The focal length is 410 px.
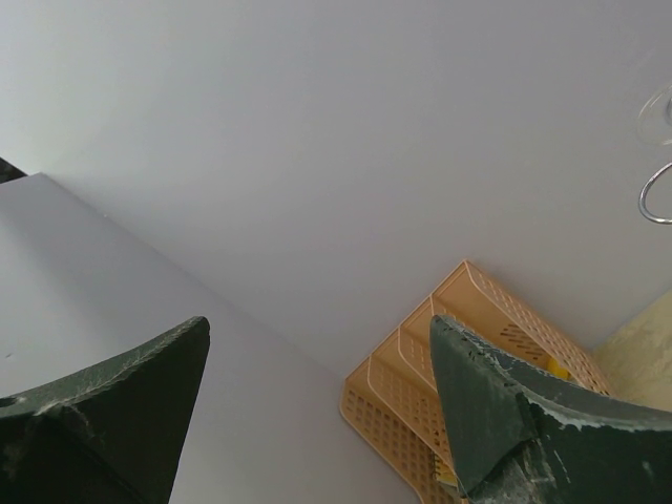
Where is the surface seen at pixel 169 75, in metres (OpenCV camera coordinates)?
(-0.249, -0.262, 0.588)

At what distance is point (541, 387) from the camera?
3.20 inches

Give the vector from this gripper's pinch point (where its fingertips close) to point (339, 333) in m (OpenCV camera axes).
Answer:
(0.005, 0.115, 0.588)

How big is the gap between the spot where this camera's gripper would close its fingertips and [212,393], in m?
0.491

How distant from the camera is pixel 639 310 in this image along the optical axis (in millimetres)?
646

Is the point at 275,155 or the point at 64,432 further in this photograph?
the point at 275,155

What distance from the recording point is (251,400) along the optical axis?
1.996 feet

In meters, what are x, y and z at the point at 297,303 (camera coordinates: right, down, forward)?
(-0.077, 0.085, 0.722)

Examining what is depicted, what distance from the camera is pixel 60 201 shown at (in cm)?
65.8

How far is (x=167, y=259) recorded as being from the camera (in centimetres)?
71.4

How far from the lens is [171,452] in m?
0.114

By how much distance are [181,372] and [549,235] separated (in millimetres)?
623

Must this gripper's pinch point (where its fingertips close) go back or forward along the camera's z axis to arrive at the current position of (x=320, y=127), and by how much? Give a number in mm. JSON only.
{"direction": "forward", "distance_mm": 447}

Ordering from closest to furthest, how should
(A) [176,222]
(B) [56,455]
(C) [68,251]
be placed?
(B) [56,455] → (C) [68,251] → (A) [176,222]

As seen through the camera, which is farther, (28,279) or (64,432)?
(28,279)

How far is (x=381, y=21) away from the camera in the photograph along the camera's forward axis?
0.532 m

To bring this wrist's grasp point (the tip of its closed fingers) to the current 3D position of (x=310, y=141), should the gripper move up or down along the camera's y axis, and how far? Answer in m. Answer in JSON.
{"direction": "up", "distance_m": 0.194}

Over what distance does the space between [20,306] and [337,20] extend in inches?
21.23

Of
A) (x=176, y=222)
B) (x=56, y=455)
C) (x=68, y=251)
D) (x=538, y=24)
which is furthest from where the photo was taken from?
(x=176, y=222)

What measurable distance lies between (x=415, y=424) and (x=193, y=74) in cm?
63.4

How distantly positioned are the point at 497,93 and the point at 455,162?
4.15 inches

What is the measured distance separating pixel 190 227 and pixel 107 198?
0.489ft

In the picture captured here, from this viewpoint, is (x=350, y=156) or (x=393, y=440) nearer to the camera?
(x=350, y=156)

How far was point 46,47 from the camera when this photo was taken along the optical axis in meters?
0.591

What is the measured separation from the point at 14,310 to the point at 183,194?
278 mm

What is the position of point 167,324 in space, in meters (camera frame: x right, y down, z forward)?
(-0.261, 0.104, 0.612)

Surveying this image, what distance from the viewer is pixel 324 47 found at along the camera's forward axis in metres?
0.551
